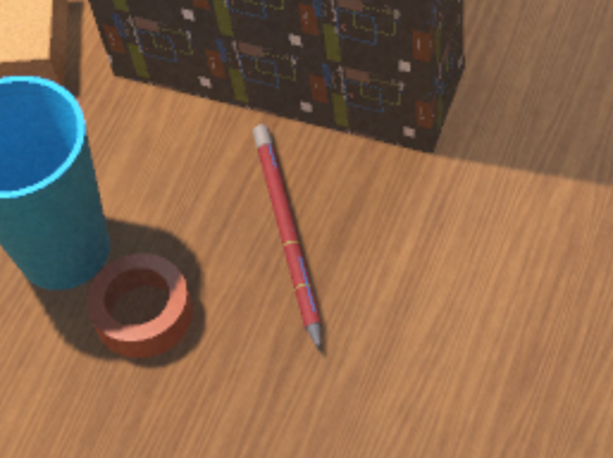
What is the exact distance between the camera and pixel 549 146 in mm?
783

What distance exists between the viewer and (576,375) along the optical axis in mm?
714

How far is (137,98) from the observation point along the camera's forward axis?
82.3 cm

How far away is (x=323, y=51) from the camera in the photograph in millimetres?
740

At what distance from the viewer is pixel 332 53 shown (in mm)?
739

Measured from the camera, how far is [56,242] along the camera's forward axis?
0.72 meters
